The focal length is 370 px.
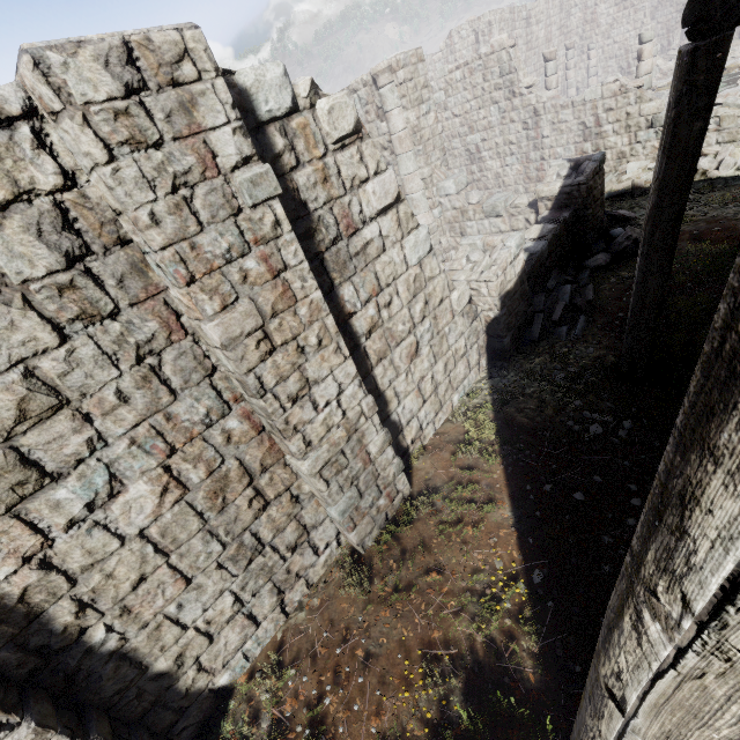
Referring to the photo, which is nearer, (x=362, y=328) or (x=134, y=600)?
(x=134, y=600)

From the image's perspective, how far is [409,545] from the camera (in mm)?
5516

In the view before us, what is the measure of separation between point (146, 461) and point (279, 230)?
2623mm

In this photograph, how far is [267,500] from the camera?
4695mm

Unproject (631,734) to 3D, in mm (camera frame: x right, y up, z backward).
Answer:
(1118, -1558, -1580)

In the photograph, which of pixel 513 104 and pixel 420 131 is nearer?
pixel 420 131

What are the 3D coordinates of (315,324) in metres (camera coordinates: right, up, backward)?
(-0.63, 0.52, -4.24)

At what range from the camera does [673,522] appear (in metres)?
0.98

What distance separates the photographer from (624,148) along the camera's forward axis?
1372cm

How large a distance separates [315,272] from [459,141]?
55.8 feet

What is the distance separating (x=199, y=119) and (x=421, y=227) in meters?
3.59

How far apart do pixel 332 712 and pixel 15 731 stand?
2.89 m

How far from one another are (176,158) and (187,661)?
5298mm

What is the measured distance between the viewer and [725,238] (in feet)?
29.2

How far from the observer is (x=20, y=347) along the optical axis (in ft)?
9.24

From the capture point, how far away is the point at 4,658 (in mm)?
3090

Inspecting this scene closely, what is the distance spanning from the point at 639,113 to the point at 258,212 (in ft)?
52.1

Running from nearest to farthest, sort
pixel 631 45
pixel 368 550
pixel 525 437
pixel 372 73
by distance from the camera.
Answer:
pixel 368 550, pixel 525 437, pixel 372 73, pixel 631 45

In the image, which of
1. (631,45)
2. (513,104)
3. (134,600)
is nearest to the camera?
(134,600)

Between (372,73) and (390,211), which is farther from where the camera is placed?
(372,73)

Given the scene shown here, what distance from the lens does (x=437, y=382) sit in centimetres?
700

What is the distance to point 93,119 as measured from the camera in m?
2.58

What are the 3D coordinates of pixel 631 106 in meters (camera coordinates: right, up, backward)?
(9.15, 9.19, -12.93)
